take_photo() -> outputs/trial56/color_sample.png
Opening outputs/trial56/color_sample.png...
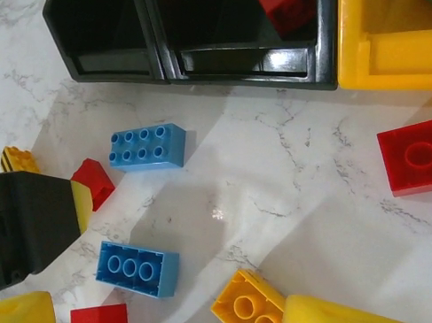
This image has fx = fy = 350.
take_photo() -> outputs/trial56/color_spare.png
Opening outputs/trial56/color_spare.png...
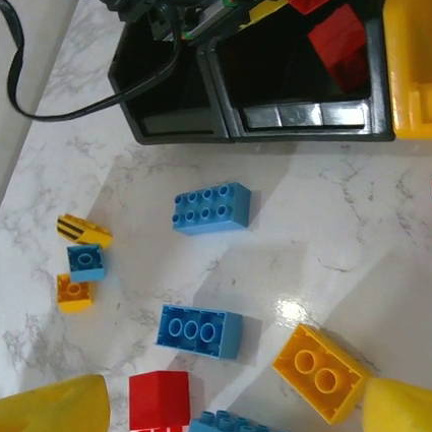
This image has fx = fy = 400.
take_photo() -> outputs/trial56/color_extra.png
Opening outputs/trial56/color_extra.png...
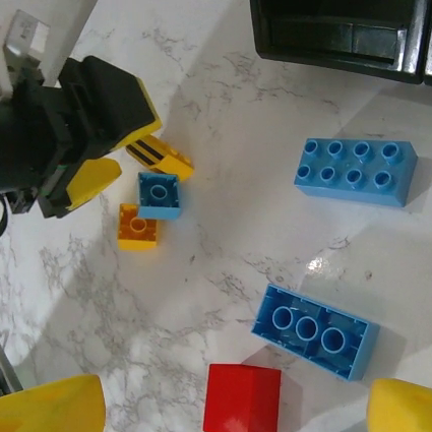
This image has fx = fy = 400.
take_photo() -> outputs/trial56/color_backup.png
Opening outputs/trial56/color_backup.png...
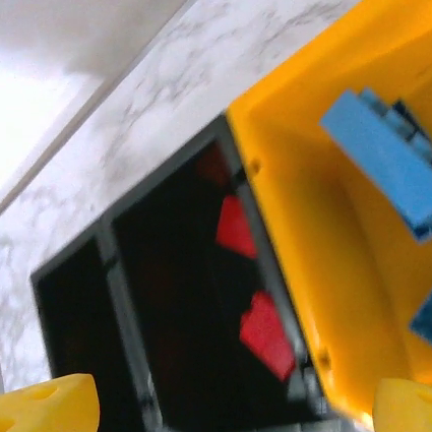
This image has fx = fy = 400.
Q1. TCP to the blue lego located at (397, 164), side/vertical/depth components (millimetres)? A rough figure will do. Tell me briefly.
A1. It needs 64 mm right, 33 mm up and 91 mm forward.

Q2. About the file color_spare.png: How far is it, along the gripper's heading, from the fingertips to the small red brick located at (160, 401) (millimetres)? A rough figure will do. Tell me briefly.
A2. 136 mm or so.

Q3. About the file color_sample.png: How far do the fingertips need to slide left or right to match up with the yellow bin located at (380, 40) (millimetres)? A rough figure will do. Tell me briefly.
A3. My estimate is 103 mm right.

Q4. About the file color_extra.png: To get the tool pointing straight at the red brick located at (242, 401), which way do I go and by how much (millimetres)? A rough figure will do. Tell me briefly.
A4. You'd go 3 mm right and 98 mm down.

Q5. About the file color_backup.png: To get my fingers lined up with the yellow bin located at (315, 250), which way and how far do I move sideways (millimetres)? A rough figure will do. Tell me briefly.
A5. 35 mm right, approximately.

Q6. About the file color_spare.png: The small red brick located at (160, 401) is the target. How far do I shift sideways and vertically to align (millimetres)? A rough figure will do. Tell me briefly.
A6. Roughly 53 mm left and 143 mm down.

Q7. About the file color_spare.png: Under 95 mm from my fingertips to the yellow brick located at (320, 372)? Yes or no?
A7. No.

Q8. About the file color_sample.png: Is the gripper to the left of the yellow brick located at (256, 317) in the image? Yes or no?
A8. Yes.

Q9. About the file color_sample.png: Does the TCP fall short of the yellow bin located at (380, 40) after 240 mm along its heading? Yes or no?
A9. No.

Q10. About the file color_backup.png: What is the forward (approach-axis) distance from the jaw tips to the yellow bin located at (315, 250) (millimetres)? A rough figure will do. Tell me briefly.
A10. About 92 mm along the axis.

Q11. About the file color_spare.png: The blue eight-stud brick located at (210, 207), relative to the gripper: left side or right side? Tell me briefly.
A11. Should be left.

